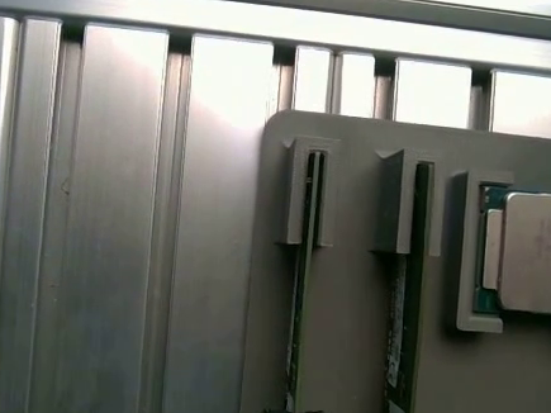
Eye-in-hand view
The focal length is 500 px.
What is the depth value of the spot at (356, 24)?
[A] 71.2 centimeters [B] 19.9 centimeters [C] 37.7 centimeters
B
please estimate depth for the spot at (373, 274)
[A] 28.6 centimeters [B] 18.5 centimeters
B
Give me the direct distance from the spot at (238, 380) to the spot at (356, 24).
[A] 30.4 centimeters [B] 14.4 centimeters
B
